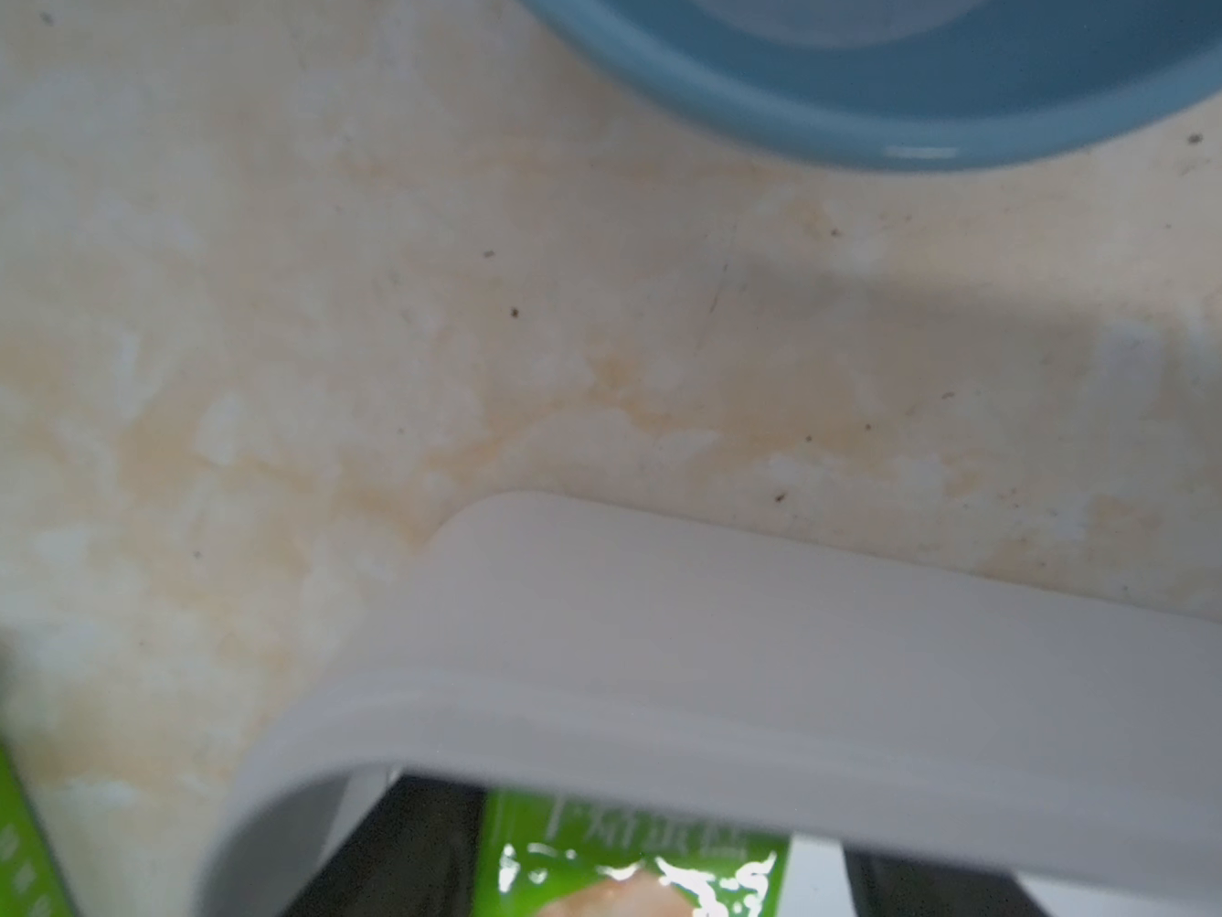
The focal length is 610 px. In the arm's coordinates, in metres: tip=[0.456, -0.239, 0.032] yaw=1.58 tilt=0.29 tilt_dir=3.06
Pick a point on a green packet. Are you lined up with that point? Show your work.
Green packet: at (574, 858)
Spot straight below the gripper: (634, 737)
Error right in the image ~ -0.009 m
Error up in the image ~ -0.005 m
Image right, in the arm's axes = (cos(yaw), sin(yaw)) = (cos(1.58), sin(1.58)) = (-0.009, 1.000)
Image up, in the arm's axes = (-sin(yaw), cos(yaw)) = (-1.000, -0.009)
Move = error right * image right + error up * image up = -0.009 * (-0.009, 1.000) + (-0.005) * (-1.000, -0.009) = (0.005, -0.009) m
New position = tip + move = (0.456, -0.239) + (0.005, -0.009) = (0.461, -0.248) m
Distance to move = sqrt(0.005**2 + (-0.009)**2) = 0.010 m
Lined up (within 0.02 m)? 0.010 < 0.02, so yes
